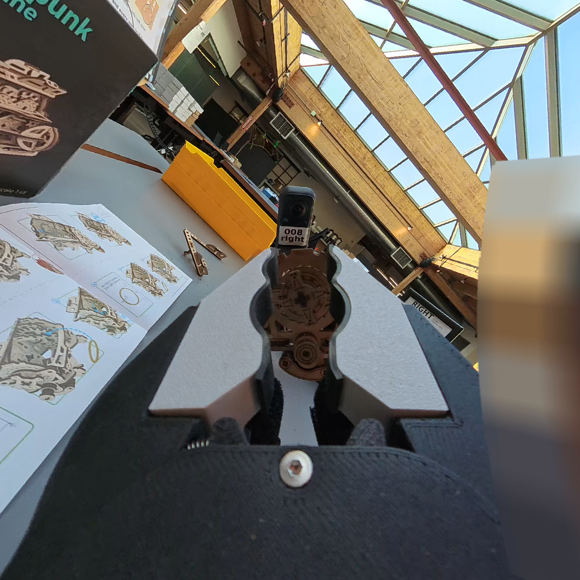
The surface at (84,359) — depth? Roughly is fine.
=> 18cm
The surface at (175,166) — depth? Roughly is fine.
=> 62cm
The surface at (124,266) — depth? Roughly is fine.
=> 28cm
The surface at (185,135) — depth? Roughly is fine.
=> 335cm
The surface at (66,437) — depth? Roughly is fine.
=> 16cm
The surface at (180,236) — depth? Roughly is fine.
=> 47cm
